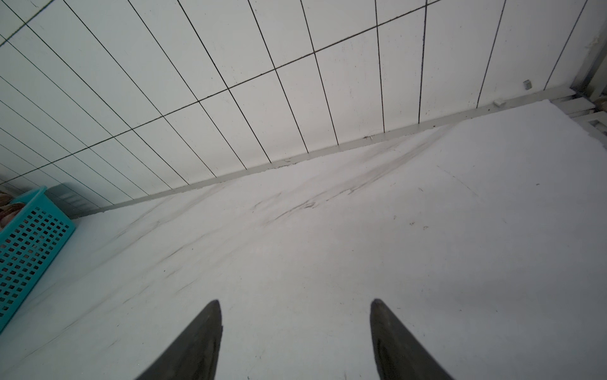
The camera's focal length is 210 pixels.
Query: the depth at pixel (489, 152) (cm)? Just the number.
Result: 25.1
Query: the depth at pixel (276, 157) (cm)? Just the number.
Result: 40.2
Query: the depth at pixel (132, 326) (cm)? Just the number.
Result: 28.8
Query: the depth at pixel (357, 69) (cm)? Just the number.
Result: 28.7
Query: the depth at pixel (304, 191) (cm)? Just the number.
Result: 32.1
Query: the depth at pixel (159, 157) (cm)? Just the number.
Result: 42.1
